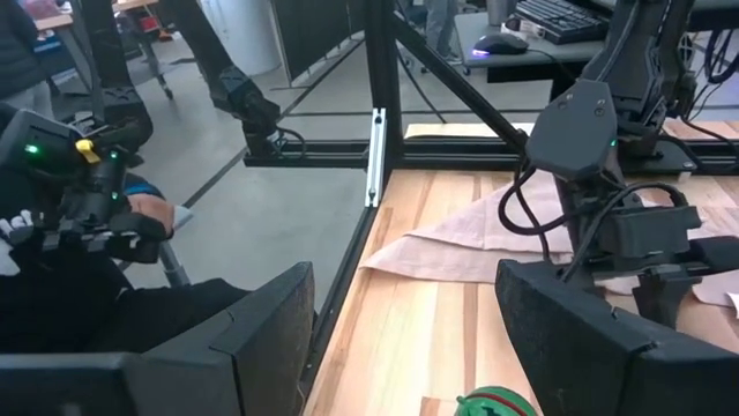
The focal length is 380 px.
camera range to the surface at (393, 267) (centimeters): 43.2
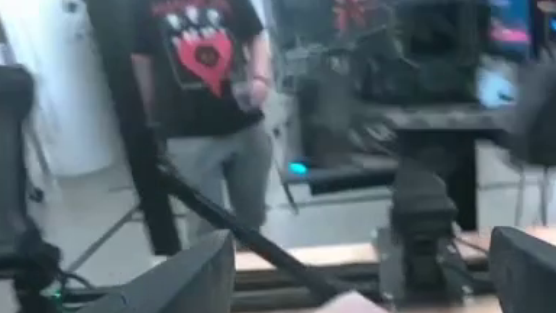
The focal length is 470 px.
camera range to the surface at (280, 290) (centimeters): 70.7
